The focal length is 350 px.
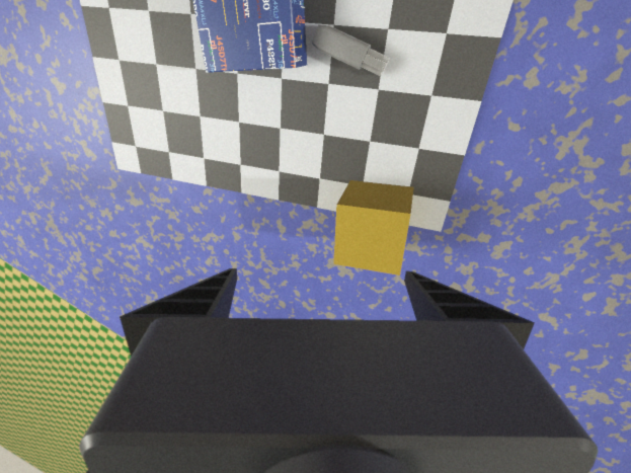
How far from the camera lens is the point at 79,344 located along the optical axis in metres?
1.855

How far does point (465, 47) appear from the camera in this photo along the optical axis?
226 millimetres

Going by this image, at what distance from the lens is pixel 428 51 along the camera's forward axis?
0.232m

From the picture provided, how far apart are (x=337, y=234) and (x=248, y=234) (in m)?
0.121

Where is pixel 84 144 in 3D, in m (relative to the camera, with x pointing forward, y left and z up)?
(0.348, 0.232, 0.092)

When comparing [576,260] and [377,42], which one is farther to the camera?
[576,260]

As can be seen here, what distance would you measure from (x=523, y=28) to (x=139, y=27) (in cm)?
27.2

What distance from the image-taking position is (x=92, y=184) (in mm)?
371

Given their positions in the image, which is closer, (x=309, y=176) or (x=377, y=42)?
(x=377, y=42)

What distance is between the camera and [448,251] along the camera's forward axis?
0.296 m

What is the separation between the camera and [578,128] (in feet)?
0.762

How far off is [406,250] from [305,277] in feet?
0.341

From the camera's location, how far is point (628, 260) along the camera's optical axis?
262 mm

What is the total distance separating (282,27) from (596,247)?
0.270m

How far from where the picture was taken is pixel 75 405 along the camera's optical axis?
7.385 ft

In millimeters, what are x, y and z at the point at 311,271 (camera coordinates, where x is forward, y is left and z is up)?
(346, 4, -36)

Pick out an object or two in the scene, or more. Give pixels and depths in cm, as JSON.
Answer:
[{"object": "plug", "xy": [348, 50], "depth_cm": 23.4}, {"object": "block", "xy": [373, 226], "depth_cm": 24.6}]
